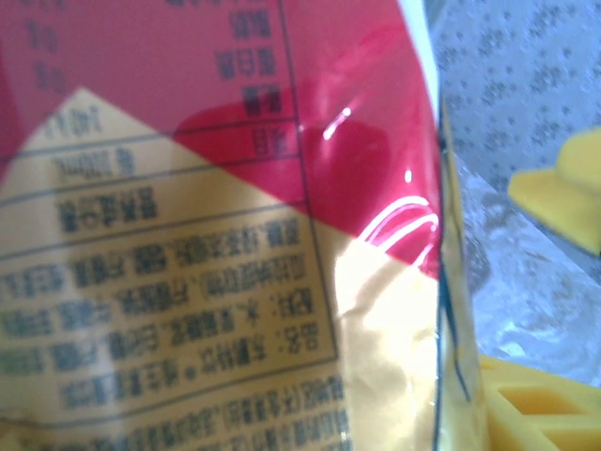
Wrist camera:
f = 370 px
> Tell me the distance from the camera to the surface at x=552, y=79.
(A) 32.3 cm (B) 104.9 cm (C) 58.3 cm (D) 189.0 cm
C
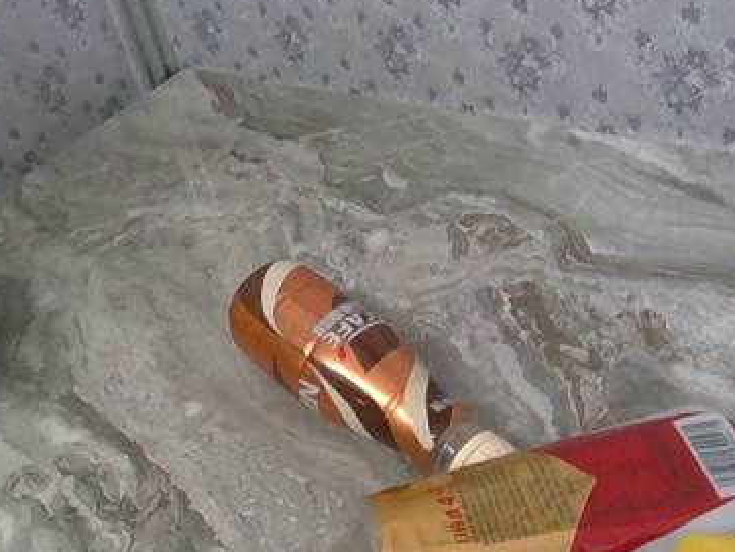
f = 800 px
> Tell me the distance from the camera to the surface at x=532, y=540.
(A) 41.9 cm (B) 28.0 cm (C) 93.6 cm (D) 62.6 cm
B
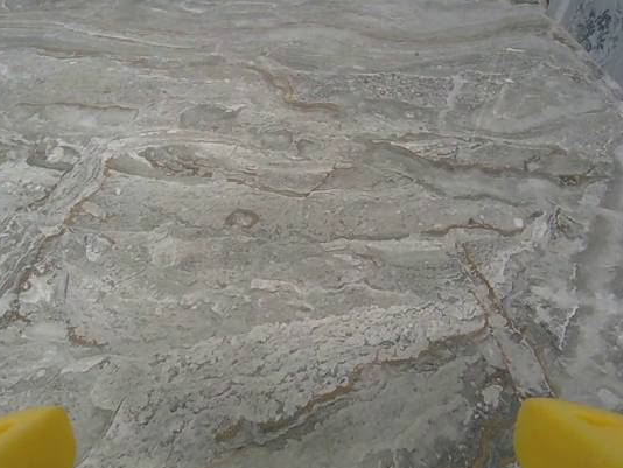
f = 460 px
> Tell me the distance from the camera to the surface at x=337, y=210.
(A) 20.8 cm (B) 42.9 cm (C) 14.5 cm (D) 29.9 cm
A
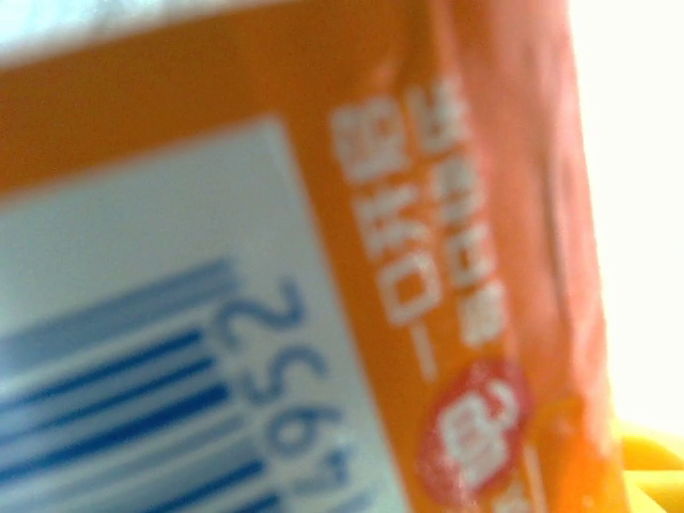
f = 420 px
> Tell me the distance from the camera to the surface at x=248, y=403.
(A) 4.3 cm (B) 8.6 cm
A
